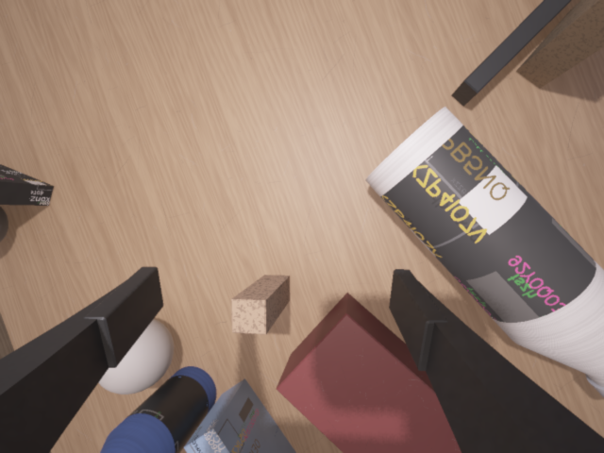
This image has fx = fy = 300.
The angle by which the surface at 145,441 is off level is 66 degrees.
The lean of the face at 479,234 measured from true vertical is 71 degrees.
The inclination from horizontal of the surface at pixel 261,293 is 90 degrees.
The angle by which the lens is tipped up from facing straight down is 10 degrees.
